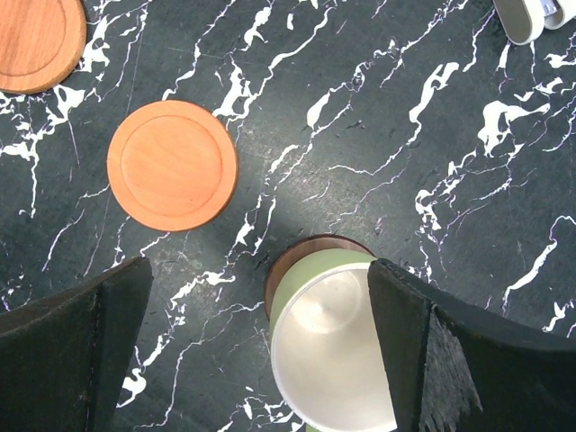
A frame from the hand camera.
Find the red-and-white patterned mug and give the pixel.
I can't find the red-and-white patterned mug in this picture.

What is the separation between the fingertips and the green mug at 337,351 in inches? A rough figure will do.
5 in

